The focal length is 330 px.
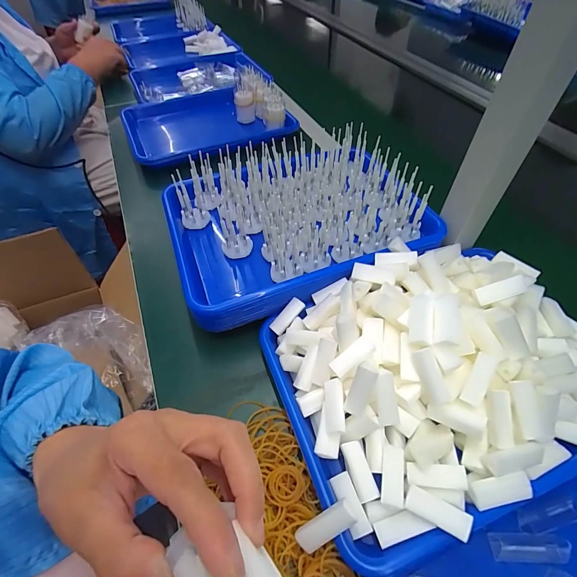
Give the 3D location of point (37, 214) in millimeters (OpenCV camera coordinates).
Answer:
(-733, -217, 951)

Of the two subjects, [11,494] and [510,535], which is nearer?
[11,494]

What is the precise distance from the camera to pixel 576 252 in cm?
99.1

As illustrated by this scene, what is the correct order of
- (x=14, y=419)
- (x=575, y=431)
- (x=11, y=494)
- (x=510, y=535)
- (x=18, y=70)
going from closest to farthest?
(x=11, y=494) → (x=14, y=419) → (x=510, y=535) → (x=575, y=431) → (x=18, y=70)

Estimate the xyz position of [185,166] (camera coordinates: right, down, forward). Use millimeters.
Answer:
(-191, -227, 605)

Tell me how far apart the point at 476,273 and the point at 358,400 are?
0.635 ft

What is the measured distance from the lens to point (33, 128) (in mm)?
740

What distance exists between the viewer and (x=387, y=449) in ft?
0.924

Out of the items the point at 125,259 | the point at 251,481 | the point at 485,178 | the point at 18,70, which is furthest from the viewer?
the point at 18,70

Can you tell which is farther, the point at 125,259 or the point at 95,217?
the point at 95,217

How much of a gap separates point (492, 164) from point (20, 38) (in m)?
1.166

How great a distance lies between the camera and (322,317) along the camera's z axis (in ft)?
1.167

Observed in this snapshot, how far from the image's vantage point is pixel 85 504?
15.5cm

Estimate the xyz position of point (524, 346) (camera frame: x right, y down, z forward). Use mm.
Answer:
(214, 53, 296)

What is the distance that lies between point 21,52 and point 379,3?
1804mm

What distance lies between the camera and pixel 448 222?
41.1 centimetres

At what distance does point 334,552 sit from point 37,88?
1.058 meters

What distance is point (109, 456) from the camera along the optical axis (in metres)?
0.157

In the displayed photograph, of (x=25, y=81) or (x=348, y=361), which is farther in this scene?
(x=25, y=81)

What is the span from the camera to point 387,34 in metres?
2.076

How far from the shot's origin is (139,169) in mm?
599

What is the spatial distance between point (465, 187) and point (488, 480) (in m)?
0.298
